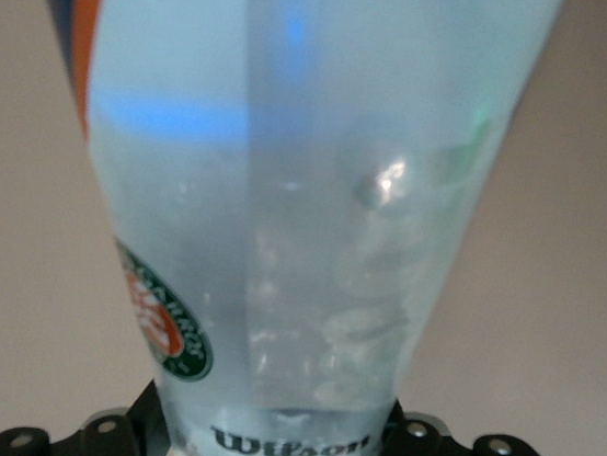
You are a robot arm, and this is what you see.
Q: camera to point column 29, row 1 distance pls
A rough figure will do.
A: ~17 cm
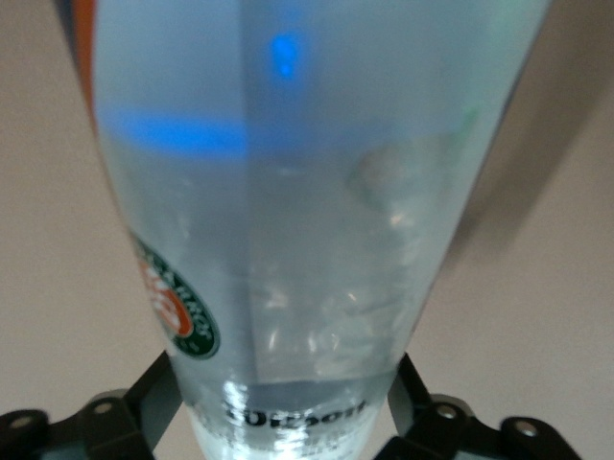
Q: camera to the tube @ column 288, row 221 distance pls
A rough figure will do.
A: ~7 cm
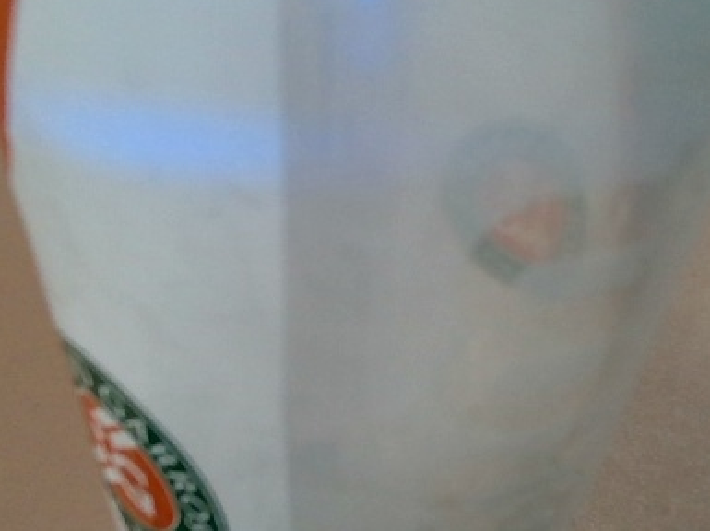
Q: camera to point column 78, row 286 distance pls
A rough figure will do.
A: ~7 cm
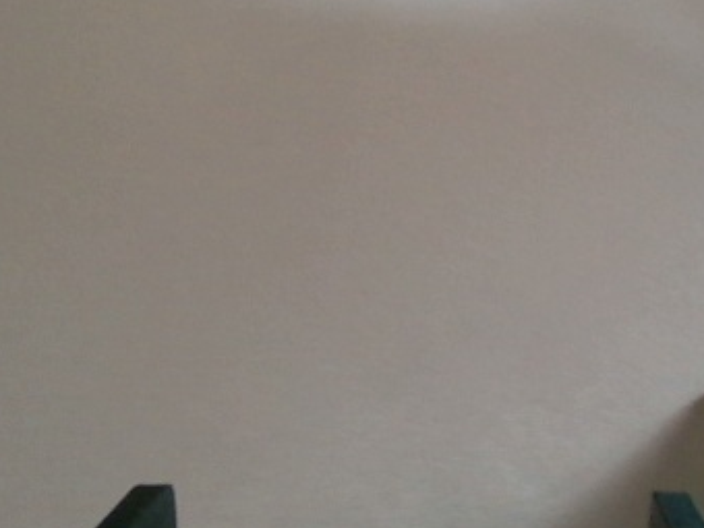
Q: camera to point column 79, row 446 distance pls
A rough figure will do.
A: ~23 cm
